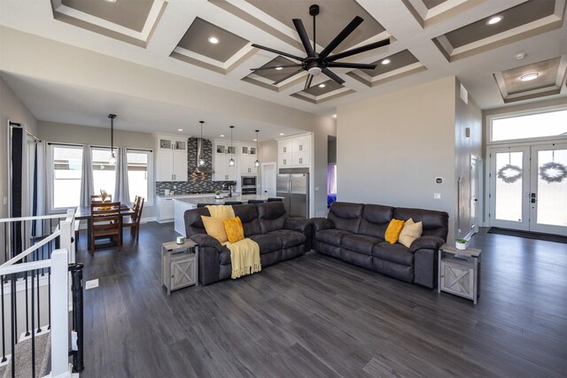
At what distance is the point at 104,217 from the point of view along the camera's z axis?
484 cm

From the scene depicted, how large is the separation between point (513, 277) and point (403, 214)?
1.72 meters

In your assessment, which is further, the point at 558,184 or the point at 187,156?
the point at 187,156

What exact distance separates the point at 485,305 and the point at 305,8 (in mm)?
4190

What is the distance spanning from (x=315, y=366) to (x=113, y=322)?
211 centimetres

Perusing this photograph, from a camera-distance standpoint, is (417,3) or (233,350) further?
(417,3)

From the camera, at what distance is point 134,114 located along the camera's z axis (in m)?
5.41

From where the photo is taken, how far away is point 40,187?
6027 millimetres

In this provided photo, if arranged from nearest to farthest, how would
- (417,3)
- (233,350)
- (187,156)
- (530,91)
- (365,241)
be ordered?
(233,350) < (417,3) < (365,241) < (530,91) < (187,156)

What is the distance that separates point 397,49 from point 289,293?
13.0 feet

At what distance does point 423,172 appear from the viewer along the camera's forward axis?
16.3 feet

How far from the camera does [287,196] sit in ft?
26.5

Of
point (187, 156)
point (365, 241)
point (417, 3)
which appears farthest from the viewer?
point (187, 156)

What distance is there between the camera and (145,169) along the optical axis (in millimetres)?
7883

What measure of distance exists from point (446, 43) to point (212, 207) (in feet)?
15.0

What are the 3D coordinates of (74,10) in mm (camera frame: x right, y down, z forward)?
(-2611, -2239, 3047)

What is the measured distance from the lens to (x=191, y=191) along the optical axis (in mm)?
8711

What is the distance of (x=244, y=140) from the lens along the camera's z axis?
916 centimetres

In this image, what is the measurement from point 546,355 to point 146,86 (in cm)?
602

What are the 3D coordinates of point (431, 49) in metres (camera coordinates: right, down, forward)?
(2.24, -2.13, 3.70)

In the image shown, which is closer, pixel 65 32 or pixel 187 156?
pixel 65 32

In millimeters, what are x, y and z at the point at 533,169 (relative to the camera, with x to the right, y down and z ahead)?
(6432, -501, 6258)

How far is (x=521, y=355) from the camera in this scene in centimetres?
207
